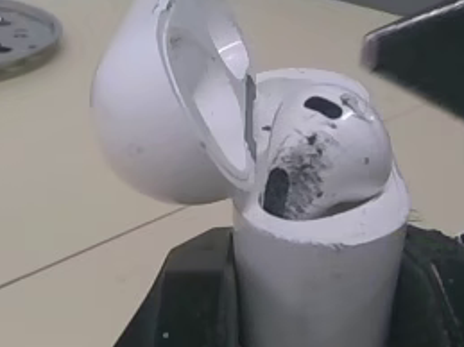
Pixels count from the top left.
If the arms must not cross, with one working from the image's left and the other from its right, which object goes to the left arm, the white earbud at (x=328, y=149) or the lid?
the lid
If motion from the lid's position to the white earbud at (x=328, y=149)'s position continued one more equal step, would it end up to the right or left of the white earbud at (x=328, y=149)?
right
